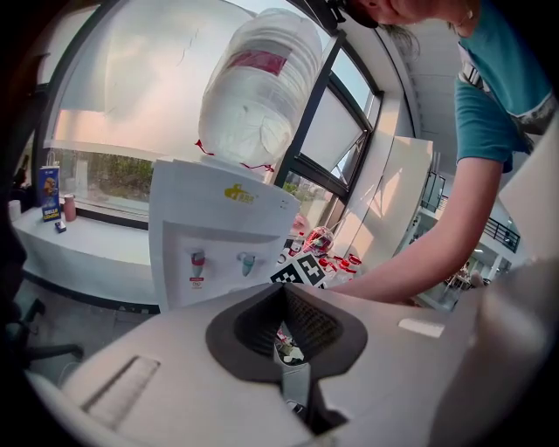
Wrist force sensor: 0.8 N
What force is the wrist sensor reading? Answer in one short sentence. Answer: The wrist sensor reads 0.8 N.
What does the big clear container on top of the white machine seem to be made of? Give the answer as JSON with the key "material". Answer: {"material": "plastic"}
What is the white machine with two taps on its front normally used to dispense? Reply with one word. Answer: Water
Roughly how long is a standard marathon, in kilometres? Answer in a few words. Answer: About 42 kilometres.
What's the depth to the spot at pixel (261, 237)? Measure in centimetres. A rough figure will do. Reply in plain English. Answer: The camera is separated from the spot at pixel (261, 237) by 29 cm.
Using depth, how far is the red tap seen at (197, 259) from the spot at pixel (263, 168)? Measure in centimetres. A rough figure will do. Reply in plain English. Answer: The Euclidean distance from the red tap seen at (197, 259) to the spot at pixel (263, 168) measures 24 cm.
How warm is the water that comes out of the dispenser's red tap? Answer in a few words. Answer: Can't tell from a photo.
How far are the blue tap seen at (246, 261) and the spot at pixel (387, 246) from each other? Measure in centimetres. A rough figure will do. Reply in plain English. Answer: Between the blue tap seen at (246, 261) and the spot at pixel (387, 246), the distance is 127 cm.
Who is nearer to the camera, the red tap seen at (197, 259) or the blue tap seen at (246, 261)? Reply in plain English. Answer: Looking at the red tap seen at (197, 259) and the blue tap seen at (246, 261), what sits nearer the lens is the red tap.
